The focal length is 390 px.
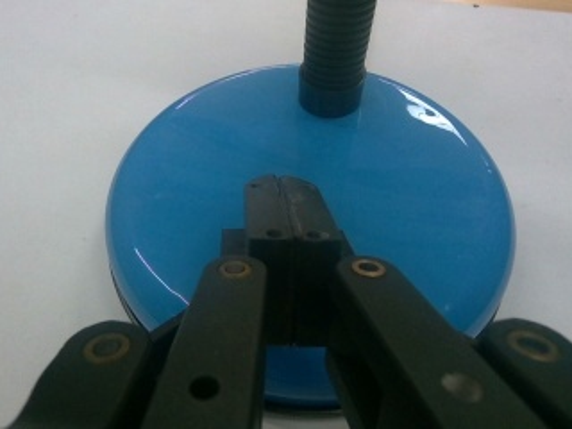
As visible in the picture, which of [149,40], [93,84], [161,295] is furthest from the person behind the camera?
[149,40]

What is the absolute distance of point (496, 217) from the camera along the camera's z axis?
0.419 ft

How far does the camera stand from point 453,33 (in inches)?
9.29

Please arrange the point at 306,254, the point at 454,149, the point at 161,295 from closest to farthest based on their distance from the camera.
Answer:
1. the point at 306,254
2. the point at 161,295
3. the point at 454,149

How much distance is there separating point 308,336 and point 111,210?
7.9 cm

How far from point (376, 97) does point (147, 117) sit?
4.21 inches

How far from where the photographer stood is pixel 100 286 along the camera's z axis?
0.131 m

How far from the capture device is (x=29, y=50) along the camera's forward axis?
0.218 m

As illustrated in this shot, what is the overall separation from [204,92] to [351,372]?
0.403 feet

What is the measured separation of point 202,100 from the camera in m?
0.153

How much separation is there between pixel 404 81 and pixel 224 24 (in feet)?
0.380

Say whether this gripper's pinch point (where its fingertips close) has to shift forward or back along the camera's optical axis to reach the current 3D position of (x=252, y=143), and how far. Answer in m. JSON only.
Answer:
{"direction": "forward", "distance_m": 0.027}

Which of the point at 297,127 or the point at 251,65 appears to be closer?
the point at 297,127

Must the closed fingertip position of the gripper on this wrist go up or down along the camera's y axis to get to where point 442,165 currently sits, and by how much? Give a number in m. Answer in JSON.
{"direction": "up", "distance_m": 0.023}

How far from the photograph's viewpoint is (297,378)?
0.340 ft

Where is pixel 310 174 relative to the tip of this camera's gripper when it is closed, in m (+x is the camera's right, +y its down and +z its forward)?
(0.010, -0.020, 0.020)

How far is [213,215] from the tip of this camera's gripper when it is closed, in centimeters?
2.4

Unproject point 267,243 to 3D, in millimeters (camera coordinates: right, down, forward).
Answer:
(-4, 6, 79)

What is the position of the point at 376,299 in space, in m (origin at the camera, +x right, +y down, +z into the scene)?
(0.015, 0.014, 0.066)

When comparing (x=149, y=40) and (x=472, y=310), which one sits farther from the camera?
(x=149, y=40)

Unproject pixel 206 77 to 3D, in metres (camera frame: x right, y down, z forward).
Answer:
(-0.043, -0.073, 0.205)

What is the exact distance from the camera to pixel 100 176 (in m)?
0.161

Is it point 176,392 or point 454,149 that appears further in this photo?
point 454,149

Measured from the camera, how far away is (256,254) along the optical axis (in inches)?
3.15

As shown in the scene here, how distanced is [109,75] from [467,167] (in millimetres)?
181

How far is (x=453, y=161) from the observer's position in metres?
0.139

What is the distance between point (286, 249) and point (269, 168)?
0.192 ft
